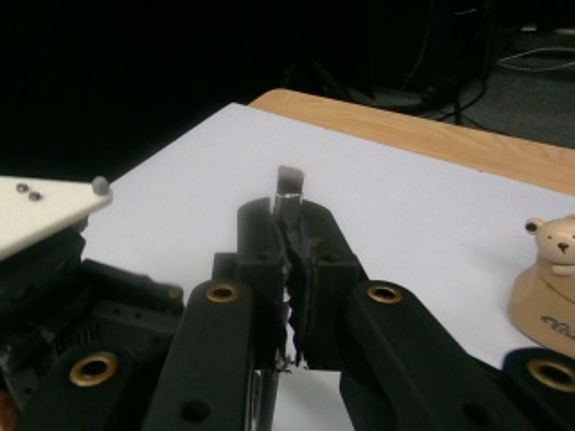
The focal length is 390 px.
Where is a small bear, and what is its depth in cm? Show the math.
Position in the image: (568, 237)
Endpoints: (566, 218), (566, 273)
Apparent size = 273 - 218 = 55 px
Real size ≈ 3.1 cm
Distance from the camera = focal length × real size / apparent size = 390 × 3.1 / 55 = 22.0 cm
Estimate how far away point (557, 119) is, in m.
1.331
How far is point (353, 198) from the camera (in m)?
0.418
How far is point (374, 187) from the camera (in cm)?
42.2
